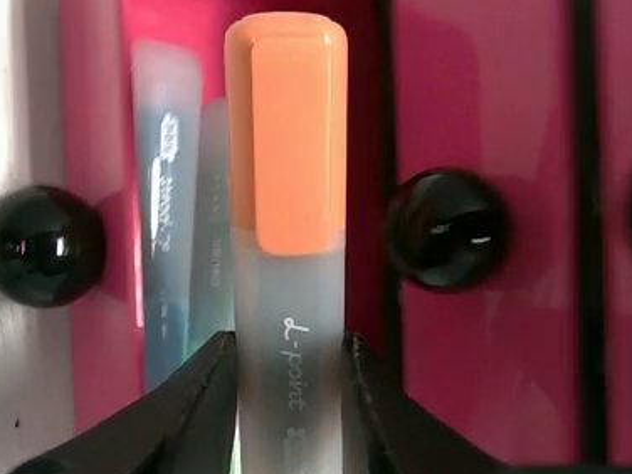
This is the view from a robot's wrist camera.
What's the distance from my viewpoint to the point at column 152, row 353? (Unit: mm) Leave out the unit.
170
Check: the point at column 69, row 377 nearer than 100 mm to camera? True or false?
False.
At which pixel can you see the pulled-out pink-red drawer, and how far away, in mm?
column 100, row 115, 167 mm
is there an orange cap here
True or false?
True.
